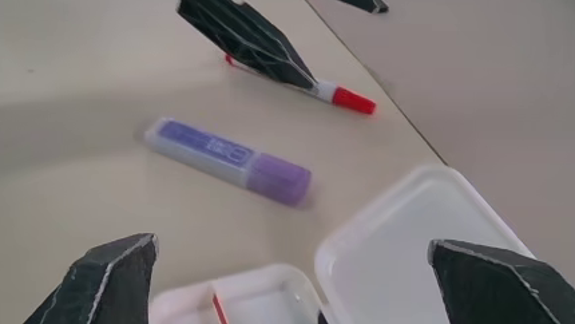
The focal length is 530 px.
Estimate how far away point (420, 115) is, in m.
0.399
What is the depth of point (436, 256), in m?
0.100
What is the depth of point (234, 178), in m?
0.333
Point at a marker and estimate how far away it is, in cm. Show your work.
Pixel: (270, 176)
Edges: (149, 130), (306, 190)
Apparent span = √((306 − 149)² + (190 − 130)²) = 168 px
Real span ≈ 11.2 cm
Depth = focal length × real span / apparent span = 530 × 11.2 / 168 = 35.3 cm
